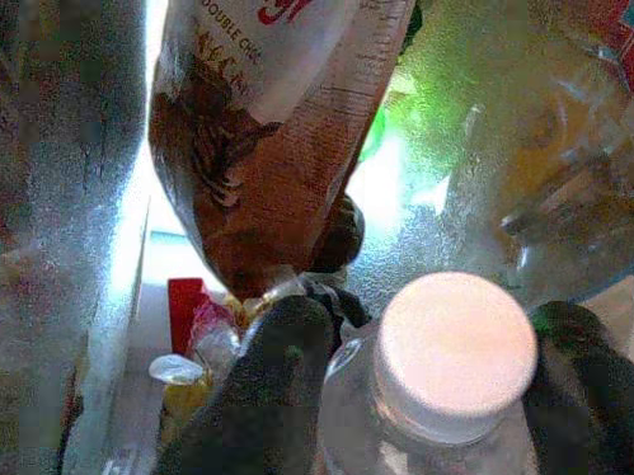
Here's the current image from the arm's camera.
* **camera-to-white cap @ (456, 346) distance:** 8.8 centimetres
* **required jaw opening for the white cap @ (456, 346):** 2.7 centimetres
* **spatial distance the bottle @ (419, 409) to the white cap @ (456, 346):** 1.2 centimetres
